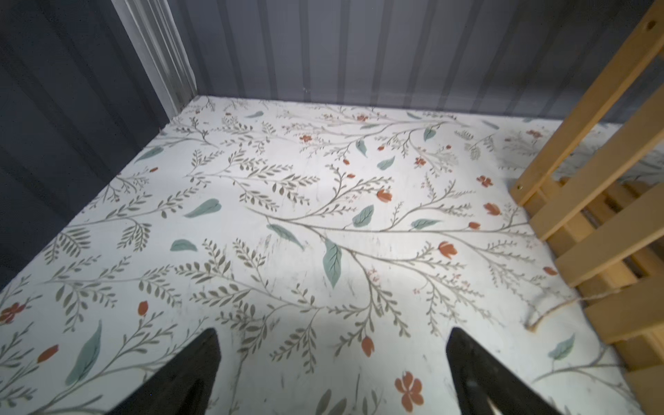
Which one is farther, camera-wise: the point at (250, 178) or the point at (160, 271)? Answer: the point at (250, 178)
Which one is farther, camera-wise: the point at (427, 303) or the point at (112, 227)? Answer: the point at (112, 227)
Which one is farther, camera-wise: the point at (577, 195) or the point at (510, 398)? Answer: the point at (577, 195)
